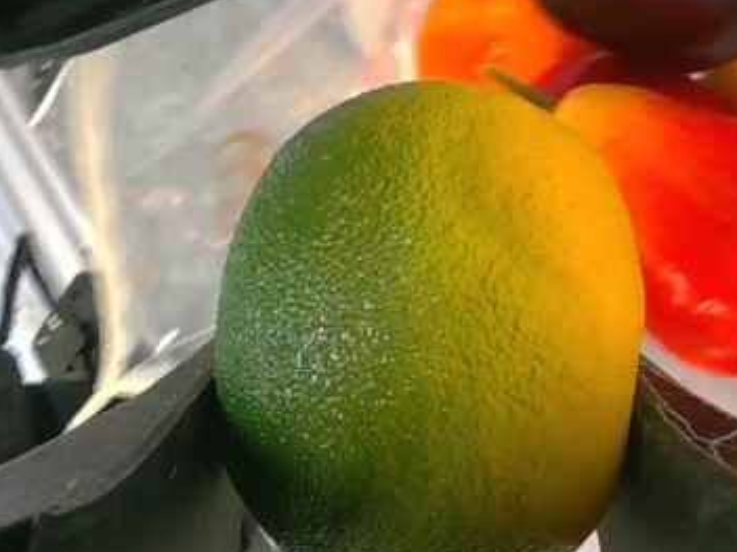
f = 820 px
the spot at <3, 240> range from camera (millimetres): 565
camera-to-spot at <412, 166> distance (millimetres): 101
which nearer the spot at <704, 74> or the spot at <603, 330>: spot at <603, 330>
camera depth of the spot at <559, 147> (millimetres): 106
